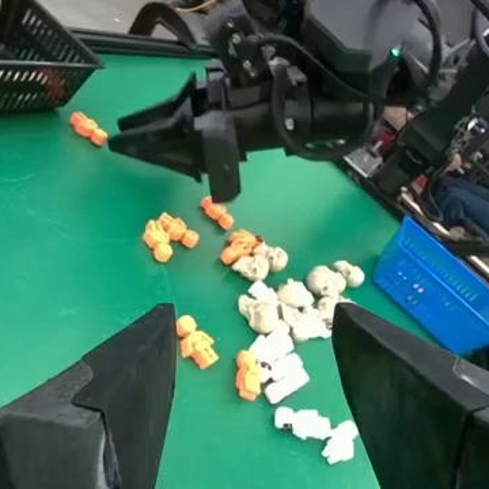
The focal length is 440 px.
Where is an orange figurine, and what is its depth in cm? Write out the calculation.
Pixel: (247, 382)
Opposite edges: (248, 351), (248, 400)
Span in the image = 400 − 351 = 49 px
True span ≈ 3.1 cm
Distance from the camera = focal length × true span / span in the image = 440 × 3.1 / 49 = 27.8 cm
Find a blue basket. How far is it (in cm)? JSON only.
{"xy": [450, 300], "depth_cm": 45.1}
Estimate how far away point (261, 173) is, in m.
0.545
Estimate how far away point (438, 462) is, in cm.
6.4
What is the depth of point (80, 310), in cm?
24.6
